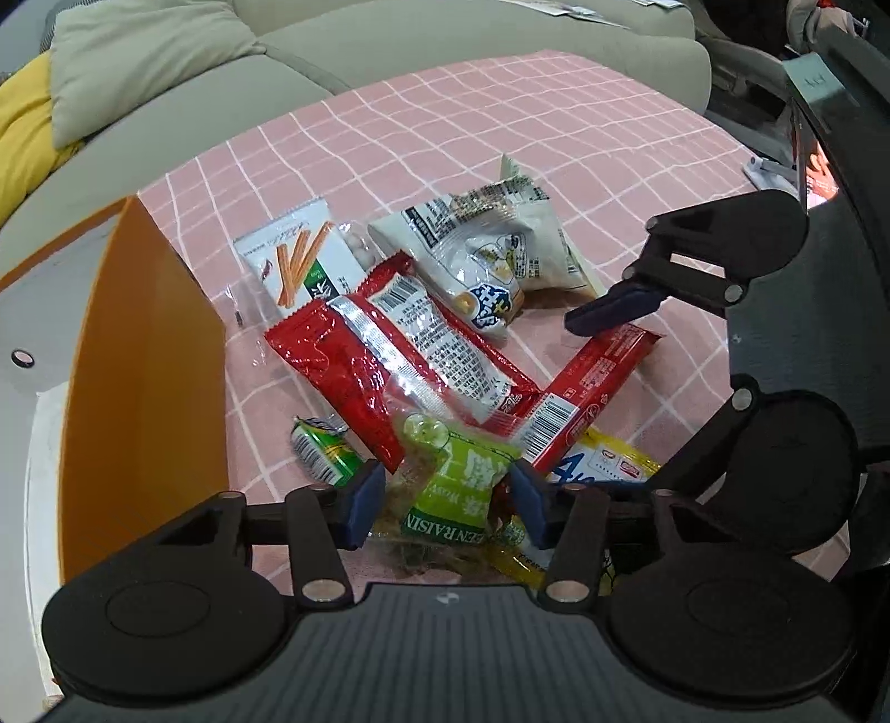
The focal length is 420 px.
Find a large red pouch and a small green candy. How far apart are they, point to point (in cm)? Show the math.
Large red pouch: at (389, 356), depth ≈ 18.8 cm
Small green candy: at (322, 451), depth ≈ 18.1 cm
Offset in the image plane ≈ 5.3 cm
Depth offset = 18.8 - 18.1 = 0.7 cm
Distance = √(offset in the image plane² + depth offset²) = √(5.3² + 0.7²) = 5.3 cm
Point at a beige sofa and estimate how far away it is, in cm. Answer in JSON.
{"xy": [445, 39], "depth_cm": 49.6}
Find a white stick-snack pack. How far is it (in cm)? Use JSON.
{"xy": [300, 261], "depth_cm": 22.3}
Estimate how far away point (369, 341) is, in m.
0.19
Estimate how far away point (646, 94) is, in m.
0.40
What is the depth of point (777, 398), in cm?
9.3
